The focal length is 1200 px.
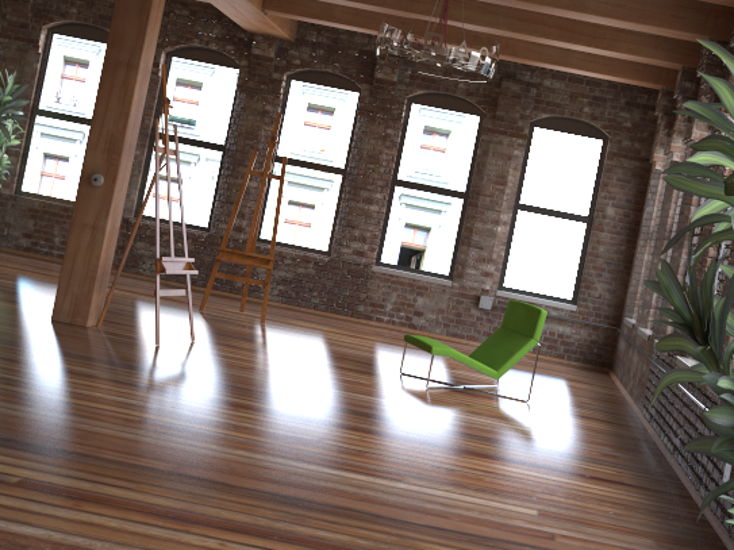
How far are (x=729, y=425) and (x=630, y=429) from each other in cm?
655

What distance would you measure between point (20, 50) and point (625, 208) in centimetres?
740

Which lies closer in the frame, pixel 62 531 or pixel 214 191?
pixel 62 531

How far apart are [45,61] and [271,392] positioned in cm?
806

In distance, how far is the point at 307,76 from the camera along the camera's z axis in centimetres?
1433

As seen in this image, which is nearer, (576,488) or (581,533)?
(581,533)

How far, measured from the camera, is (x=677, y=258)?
10340 mm

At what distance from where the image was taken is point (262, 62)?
14106 mm

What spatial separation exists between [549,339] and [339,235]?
108 inches

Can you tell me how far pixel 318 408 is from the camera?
783 cm

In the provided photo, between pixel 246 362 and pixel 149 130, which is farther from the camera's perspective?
pixel 149 130

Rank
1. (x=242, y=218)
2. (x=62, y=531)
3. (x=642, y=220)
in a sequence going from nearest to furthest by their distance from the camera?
1. (x=62, y=531)
2. (x=642, y=220)
3. (x=242, y=218)

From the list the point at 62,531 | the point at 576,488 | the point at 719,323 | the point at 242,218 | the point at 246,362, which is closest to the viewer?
the point at 719,323

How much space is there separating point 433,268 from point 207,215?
2772 millimetres

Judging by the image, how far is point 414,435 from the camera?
7.48 metres

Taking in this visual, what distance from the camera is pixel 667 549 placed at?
18.7 ft

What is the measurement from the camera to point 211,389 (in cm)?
781

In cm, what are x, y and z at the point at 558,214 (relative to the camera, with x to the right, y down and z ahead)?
(227, -72, 1400)

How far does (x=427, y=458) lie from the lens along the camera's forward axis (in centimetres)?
684

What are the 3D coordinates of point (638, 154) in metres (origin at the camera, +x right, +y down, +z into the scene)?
(3.16, -1.40, 13.69)

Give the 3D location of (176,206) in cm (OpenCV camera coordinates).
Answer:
(-226, -83, 1458)

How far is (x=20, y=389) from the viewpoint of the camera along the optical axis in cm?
673

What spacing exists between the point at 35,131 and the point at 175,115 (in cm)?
169
